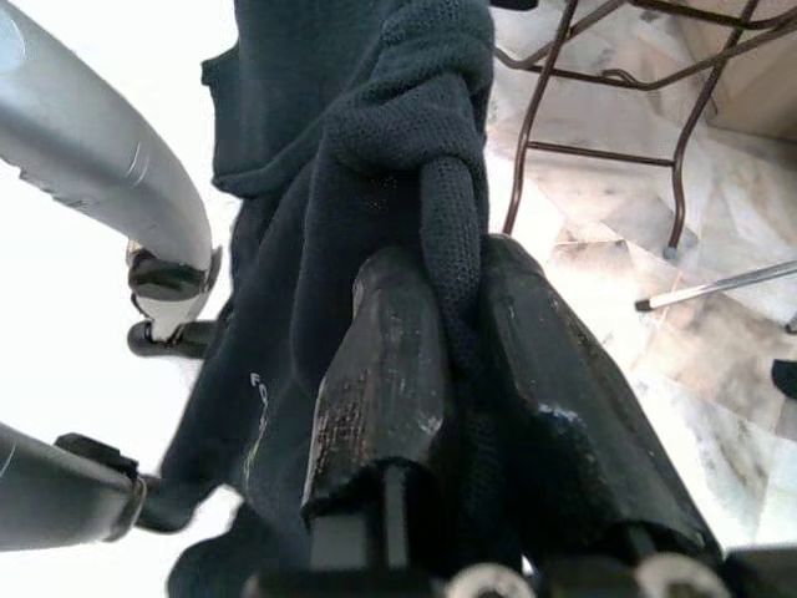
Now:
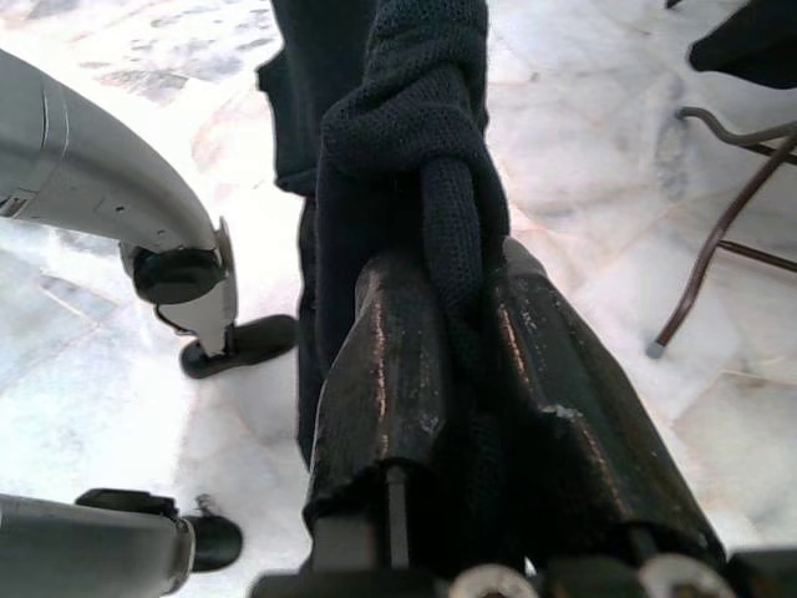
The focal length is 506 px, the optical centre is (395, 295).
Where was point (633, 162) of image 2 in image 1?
hidden
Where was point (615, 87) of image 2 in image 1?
hidden
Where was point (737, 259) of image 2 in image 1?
[544, 156]
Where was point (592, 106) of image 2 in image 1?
hidden
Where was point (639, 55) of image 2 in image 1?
hidden
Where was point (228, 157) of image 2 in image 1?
hidden
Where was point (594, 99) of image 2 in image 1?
hidden
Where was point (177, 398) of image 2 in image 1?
[121, 368]
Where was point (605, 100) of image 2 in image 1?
hidden
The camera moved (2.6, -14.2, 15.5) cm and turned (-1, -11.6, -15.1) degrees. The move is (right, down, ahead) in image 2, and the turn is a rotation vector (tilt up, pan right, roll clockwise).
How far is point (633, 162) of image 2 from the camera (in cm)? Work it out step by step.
Match in image 1: hidden, so can't triangulate
Estimated depth ≈ 100.9 cm
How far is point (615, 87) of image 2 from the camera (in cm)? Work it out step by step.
Match in image 1: hidden, so can't triangulate
Estimated depth ≈ 108.5 cm
